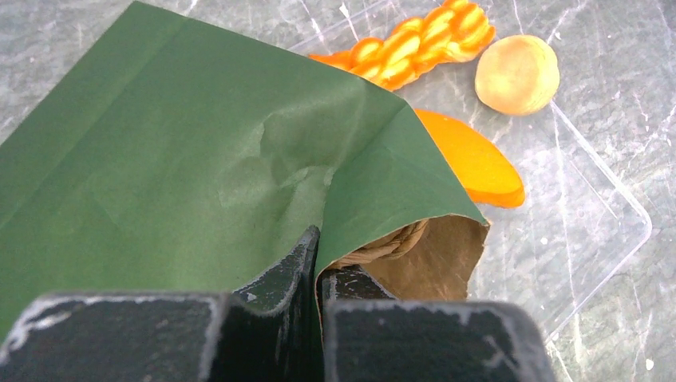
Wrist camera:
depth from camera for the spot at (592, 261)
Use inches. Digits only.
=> 14.5
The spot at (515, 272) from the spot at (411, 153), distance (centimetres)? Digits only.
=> 28.0
